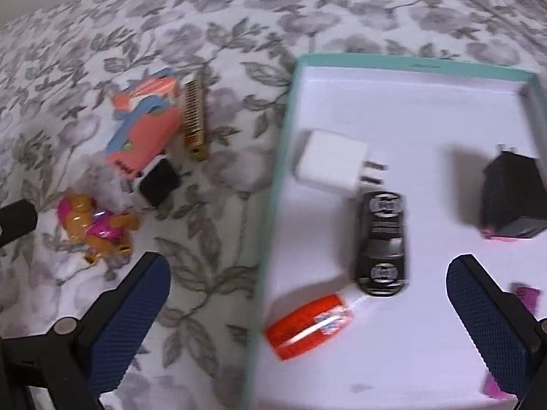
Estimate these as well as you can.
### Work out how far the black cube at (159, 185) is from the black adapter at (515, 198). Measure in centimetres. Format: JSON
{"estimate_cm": 25.6}

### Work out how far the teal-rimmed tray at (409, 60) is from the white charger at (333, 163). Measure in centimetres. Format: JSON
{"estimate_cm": 12.8}

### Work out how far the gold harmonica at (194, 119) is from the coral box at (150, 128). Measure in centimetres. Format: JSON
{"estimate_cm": 4.1}

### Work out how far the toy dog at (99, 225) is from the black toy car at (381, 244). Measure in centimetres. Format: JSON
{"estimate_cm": 21.0}

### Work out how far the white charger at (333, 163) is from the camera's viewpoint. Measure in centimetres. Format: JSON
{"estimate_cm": 22.9}

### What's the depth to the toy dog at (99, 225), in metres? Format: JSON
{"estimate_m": 0.224}

